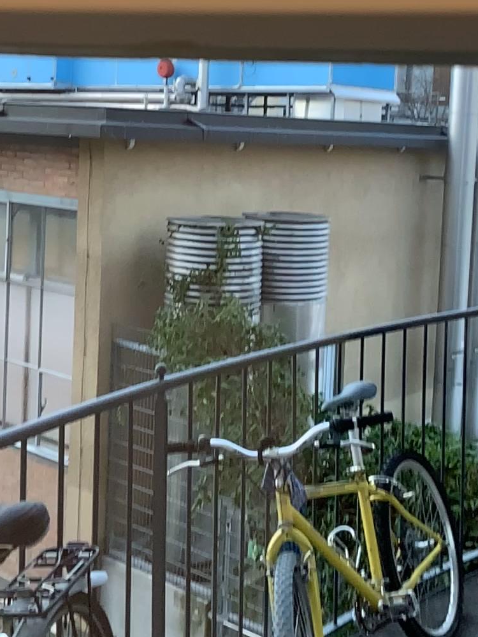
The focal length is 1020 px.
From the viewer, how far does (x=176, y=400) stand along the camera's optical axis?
1.52m

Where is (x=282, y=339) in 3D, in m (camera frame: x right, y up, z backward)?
(0.08, -0.04, -1.89)

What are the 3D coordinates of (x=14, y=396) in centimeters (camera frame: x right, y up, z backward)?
(-23, -8, -106)

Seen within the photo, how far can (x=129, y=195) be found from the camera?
4.29ft

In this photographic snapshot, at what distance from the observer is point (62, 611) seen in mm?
1266

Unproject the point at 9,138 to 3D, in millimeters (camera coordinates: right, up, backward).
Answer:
(-230, 180, -1011)

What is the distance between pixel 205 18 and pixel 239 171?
1286 mm

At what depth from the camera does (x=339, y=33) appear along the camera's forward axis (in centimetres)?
28

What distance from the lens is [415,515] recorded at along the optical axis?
692 millimetres

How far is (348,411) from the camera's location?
26.8 inches

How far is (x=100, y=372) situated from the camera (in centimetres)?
129

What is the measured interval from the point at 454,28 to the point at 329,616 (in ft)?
1.93

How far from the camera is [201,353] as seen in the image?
159cm

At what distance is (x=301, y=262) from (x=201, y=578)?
0.58 m

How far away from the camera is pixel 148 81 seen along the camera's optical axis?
4.42 feet
